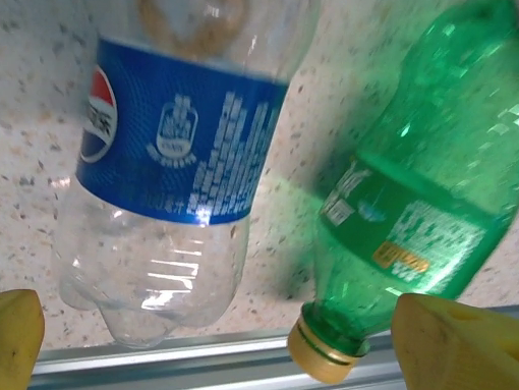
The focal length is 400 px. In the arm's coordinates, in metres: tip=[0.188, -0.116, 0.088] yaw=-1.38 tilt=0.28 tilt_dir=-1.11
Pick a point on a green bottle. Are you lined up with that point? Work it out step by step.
Green bottle: pixel (430, 192)
Spot straight below the gripper: (192, 251)
Gap right in the image ≈ 0.082 m
Gap up in the image ≈ 0.009 m
Image right, in the arm's axes = (cos(yaw), sin(yaw)) = (cos(-1.38), sin(-1.38)) = (0.190, -0.982)
Image up, in the arm's axes = (-sin(yaw), cos(yaw)) = (0.982, 0.190)
Move = gap right × image right + gap up × image up = 0.082 × (0.190, -0.982) + 0.009 × (0.982, 0.190) = (0.024, -0.079) m
Goal = tip + move = (0.188, -0.116) + (0.024, -0.079) = (0.212, -0.195) m
Distance to move = √(0.024² + (-0.079)²) = 0.083 m
Lined up (within 0.02 m)? 0.083 ≥ 0.02, so no
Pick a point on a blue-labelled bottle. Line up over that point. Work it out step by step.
Blue-labelled bottle: pixel (207, 12)
Spot straight below the gripper: (192, 251)
Gap right in the image ≈ 0.017 m
Gap up in the image ≈ 0.064 m
Image right, in the arm's axes = (cos(yaw), sin(yaw)) = (cos(-1.38), sin(-1.38)) = (0.190, -0.982)
Image up, in the arm's axes = (-sin(yaw), cos(yaw)) = (0.982, 0.190)
Move = gap right × image right + gap up × image up = 0.017 × (0.190, -0.982) + 0.064 × (0.982, 0.190) = (0.066, -0.005) m
Goal = tip + move = (0.188, -0.116) + (0.066, -0.005) = (0.254, -0.121) m
Distance to move = √(0.066² + (-0.005)²) = 0.066 m
Lined up to begin with (within 0.02 m)? 0.066 ≥ 0.02, so no
